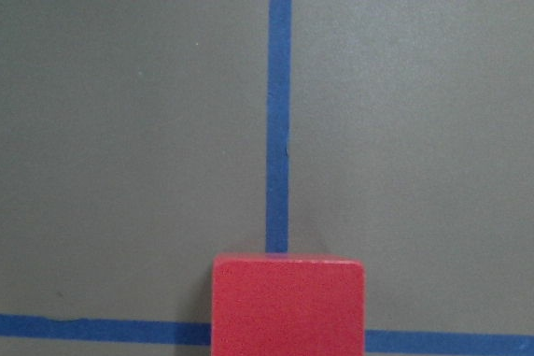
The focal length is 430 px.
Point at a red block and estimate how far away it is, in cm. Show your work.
Location: (288, 349)
Edges: (212, 329), (363, 332)
Apparent span = sqrt((363 - 212)**2 + (332 - 329)**2) = 151 px
Physical span ~ 5.1 cm
Depth = focal length * physical span / apparent span = 430 * 5.1 / 151 = 14.5 cm
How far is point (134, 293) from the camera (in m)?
0.195
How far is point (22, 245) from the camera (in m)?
0.196
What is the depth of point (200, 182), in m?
0.194
